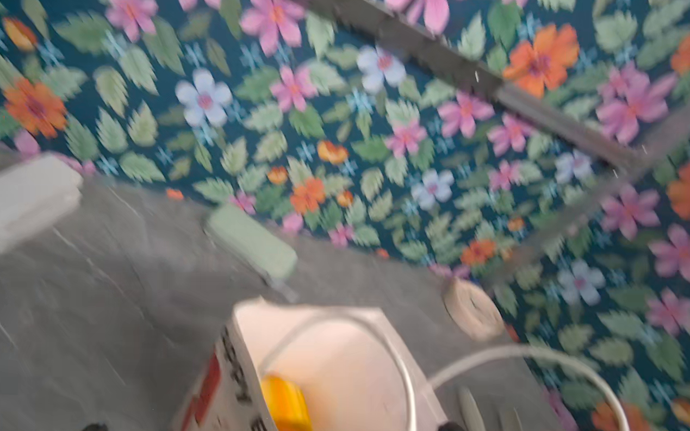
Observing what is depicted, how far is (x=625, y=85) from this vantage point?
0.778 meters

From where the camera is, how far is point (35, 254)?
418mm

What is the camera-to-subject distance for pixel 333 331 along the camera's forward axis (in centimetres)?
33.4

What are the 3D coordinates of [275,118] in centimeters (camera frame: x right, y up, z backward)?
(-12.7, 15.8, -63.6)

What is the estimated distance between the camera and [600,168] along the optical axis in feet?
2.978

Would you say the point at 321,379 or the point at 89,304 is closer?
the point at 321,379

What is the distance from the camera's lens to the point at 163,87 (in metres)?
0.548

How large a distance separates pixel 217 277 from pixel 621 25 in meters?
0.753

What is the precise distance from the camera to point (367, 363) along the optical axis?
1.084 feet

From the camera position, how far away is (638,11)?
691 mm

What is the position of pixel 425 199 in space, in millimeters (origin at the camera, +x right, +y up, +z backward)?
(163, 30, -843)

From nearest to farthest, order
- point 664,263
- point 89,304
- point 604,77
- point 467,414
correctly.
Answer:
1. point 89,304
2. point 467,414
3. point 604,77
4. point 664,263

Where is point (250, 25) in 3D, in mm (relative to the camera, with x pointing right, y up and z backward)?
(-143, 261, -537)

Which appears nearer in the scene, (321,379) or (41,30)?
(321,379)

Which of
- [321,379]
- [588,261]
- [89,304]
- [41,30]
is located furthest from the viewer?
[588,261]

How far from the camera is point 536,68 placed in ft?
2.303

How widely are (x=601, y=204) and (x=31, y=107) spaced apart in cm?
113.1

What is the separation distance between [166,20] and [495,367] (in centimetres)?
85.9

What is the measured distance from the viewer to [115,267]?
0.475 m

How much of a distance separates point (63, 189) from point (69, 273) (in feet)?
0.374

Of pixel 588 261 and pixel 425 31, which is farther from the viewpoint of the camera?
pixel 588 261

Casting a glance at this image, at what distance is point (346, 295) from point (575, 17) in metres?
0.560

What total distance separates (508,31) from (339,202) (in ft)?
1.263
